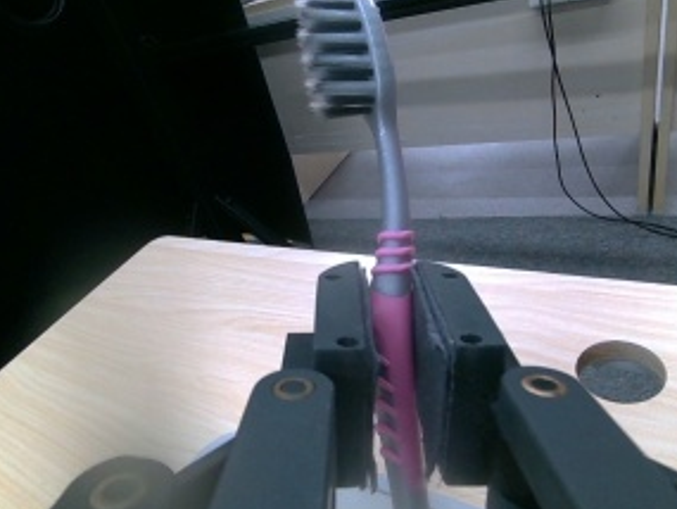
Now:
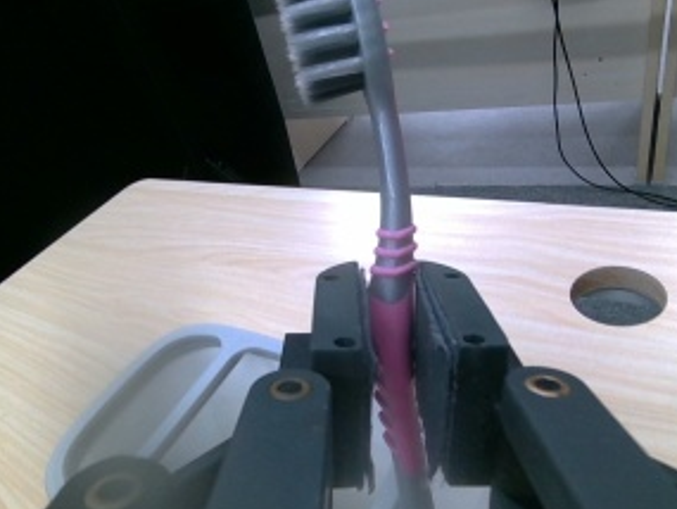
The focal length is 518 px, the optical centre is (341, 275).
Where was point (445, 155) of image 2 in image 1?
[448, 186]
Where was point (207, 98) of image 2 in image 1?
[216, 140]
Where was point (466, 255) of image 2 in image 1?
hidden
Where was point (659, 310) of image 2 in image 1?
[658, 385]
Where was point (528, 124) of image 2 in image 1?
[529, 155]
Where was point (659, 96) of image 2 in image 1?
[656, 129]
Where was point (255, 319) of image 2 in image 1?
hidden
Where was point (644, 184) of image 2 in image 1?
[645, 214]
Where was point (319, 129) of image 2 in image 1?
[324, 163]
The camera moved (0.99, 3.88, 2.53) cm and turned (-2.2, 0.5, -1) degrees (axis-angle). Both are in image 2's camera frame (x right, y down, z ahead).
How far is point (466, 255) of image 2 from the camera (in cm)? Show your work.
In image 1: hidden, so can't triangulate
Depth by eye ≈ 36.2 cm
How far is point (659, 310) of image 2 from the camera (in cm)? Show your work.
In image 1: (658, 385)
Lens distortion: small
Without the rotation = (658, 385) rotated by (2.2, -0.5, 1) degrees = (648, 369)
Shift in y = 369 - 310 = 59 px
Pixels from centre = 369 - 275 = 94 px
Depth = (focal length · move down - pixels from centre · move ahead) / shift = (518 · 3.88 - 94 · 2.53) / 59 = (2009.84 - 237.82) / 59 = 1772.02 / 59 = 30.0 cm
